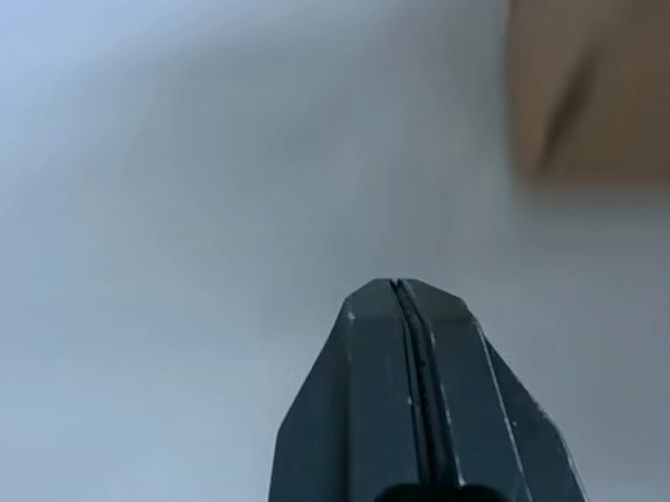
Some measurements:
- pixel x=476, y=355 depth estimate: 69 millimeters
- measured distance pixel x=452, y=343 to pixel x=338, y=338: 14 millimeters
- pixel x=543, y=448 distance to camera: 61 millimeters
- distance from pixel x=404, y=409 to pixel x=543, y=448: 15 millimeters
